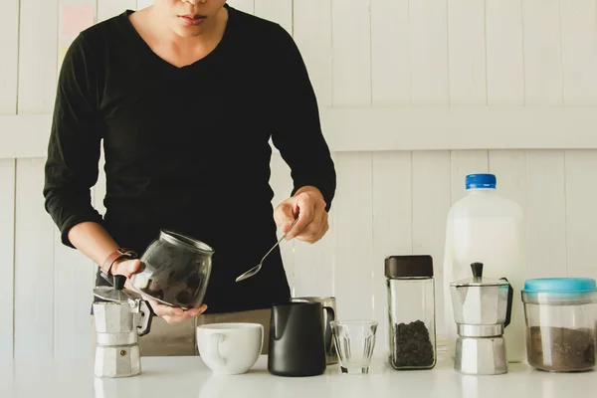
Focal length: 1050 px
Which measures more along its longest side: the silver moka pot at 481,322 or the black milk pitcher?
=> The silver moka pot.
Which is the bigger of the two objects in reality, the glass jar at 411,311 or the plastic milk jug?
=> The plastic milk jug.
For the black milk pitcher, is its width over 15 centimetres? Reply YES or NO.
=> NO.
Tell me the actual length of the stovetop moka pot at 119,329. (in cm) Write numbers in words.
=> Fourteen centimetres.
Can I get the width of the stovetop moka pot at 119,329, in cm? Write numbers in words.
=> Seven centimetres.
